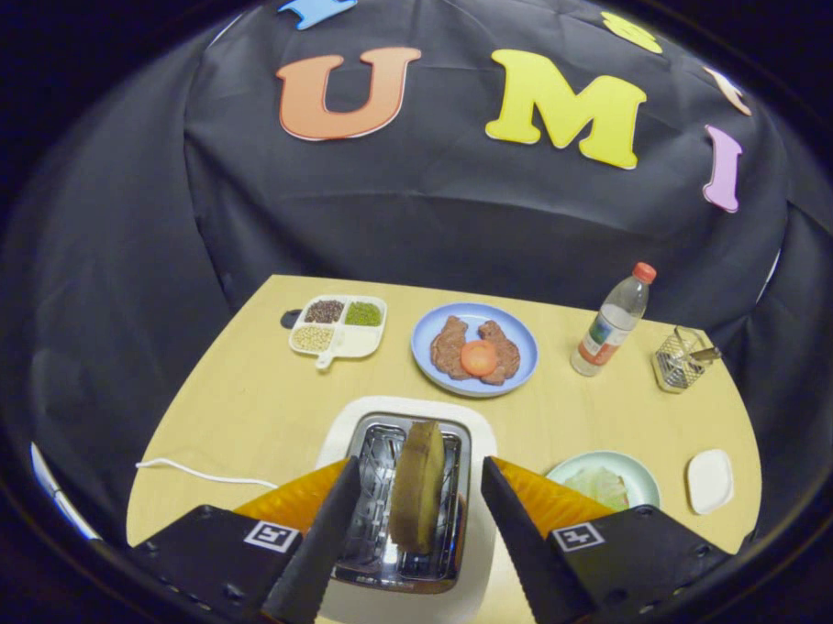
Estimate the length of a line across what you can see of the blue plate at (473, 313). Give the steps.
Actual size: about 20.9 cm
Opposite edges: (412, 350), (538, 350)
Size in pixels = 538 - 412 = 126 px
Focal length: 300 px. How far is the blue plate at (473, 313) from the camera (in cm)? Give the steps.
Distance = focal length * actual size / size in pixels = 300 * 20.9 / 126 = 49.8 cm
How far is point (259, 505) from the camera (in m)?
0.081
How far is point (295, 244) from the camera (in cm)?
65.0
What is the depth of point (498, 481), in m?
0.118
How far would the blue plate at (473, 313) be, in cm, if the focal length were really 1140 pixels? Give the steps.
Distance = focal length * actual size / size in pixels = 1140 * 20.9 / 126 = 189.1 cm
